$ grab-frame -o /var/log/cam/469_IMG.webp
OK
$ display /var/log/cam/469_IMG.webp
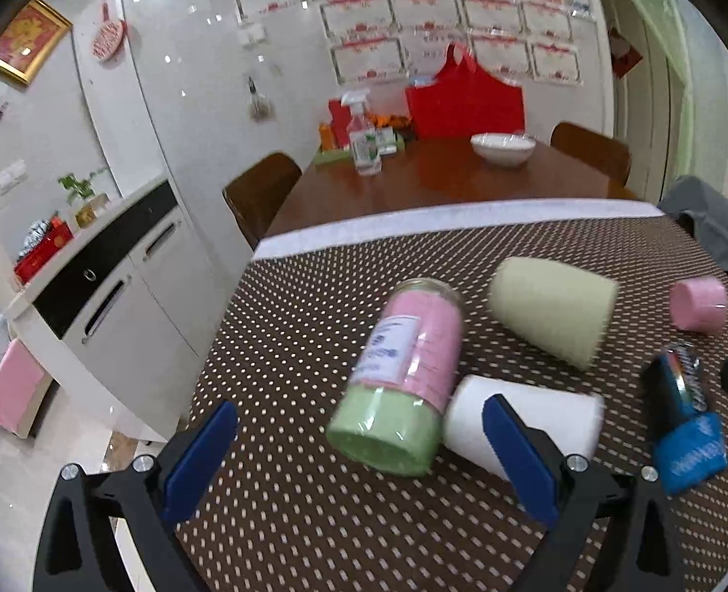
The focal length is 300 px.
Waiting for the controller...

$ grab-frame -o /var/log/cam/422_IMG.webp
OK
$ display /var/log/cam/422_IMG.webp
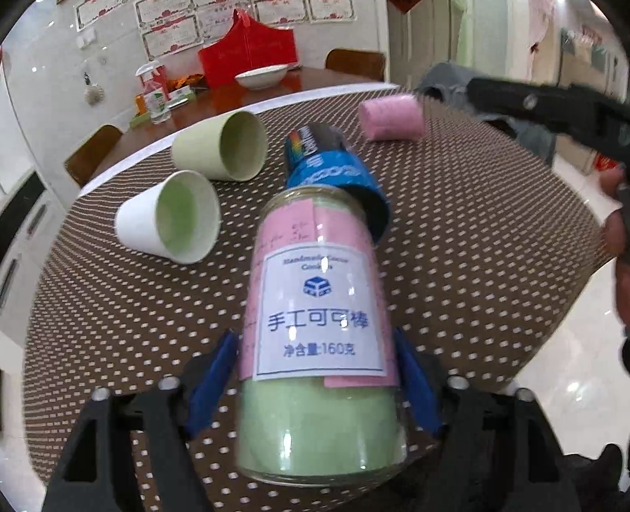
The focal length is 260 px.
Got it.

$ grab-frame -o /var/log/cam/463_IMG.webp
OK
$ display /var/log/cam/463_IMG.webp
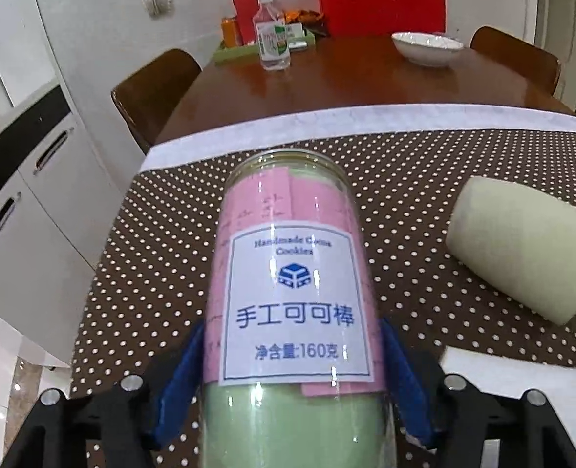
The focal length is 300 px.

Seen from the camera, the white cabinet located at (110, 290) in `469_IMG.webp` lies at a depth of thirty inches.
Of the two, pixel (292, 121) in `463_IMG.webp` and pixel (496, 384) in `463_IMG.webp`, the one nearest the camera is pixel (496, 384) in `463_IMG.webp`.
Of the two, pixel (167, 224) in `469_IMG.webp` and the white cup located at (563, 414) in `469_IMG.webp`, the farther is pixel (167, 224) in `469_IMG.webp`.
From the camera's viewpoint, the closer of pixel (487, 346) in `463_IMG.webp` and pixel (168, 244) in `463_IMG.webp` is pixel (487, 346) in `463_IMG.webp`.
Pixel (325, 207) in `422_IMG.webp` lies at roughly five inches from the camera.
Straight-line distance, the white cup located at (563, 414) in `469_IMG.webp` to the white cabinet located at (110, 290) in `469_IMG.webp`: forty-five inches.
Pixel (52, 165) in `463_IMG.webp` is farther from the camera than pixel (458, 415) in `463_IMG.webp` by thirty-two inches.
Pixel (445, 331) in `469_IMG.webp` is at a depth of eight inches.
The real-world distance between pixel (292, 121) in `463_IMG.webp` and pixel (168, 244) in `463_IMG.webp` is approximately nine inches.
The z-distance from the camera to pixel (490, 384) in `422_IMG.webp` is four inches.
